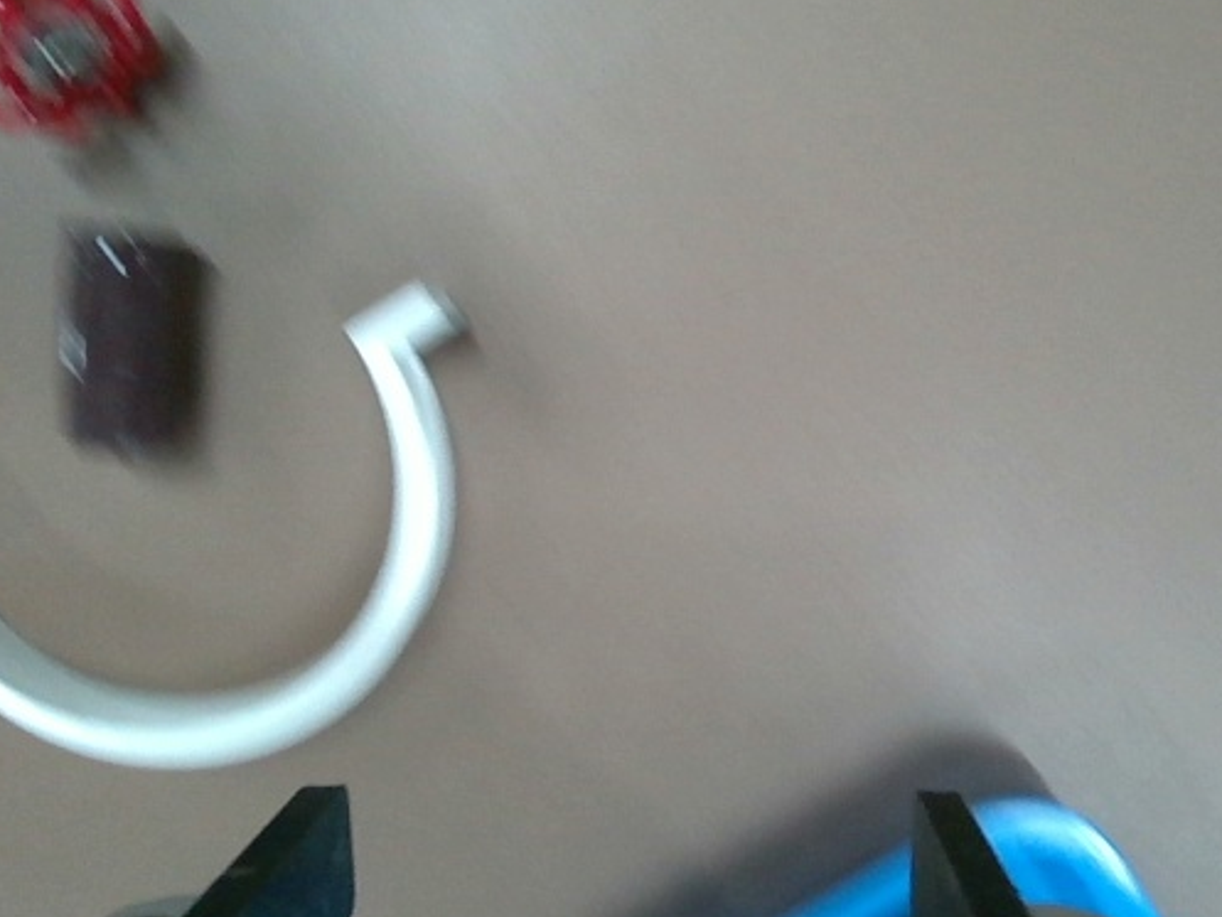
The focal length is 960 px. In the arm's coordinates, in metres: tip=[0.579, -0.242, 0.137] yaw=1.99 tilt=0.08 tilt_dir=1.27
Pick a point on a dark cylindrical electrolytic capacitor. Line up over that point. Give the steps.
Dark cylindrical electrolytic capacitor: at (134, 286)
Spot straight below the gripper: (633, 616)
Gap right in the image ≈ -0.136 m
Gap up in the image ≈ 0.105 m
Image right, in the arm's axes = (cos(yaw), sin(yaw)) = (cos(1.99), sin(1.99)) = (-0.407, 0.913)
Image up, in the arm's axes = (-sin(yaw), cos(yaw)) = (-0.913, -0.407)
Move = gap right · image right + gap up · image up = -0.136 · (-0.407, 0.913) + 0.105 · (-0.913, -0.407) = (-0.041, -0.167) m
Goal = tip + move = (0.579, -0.242) + (-0.041, -0.167) = (0.538, -0.409) m
Length of the move = √((-0.041)² + (-0.167)²) = 0.172 m
Already lined up (within 0.02 m)? 0.172 ≥ 0.02, so no
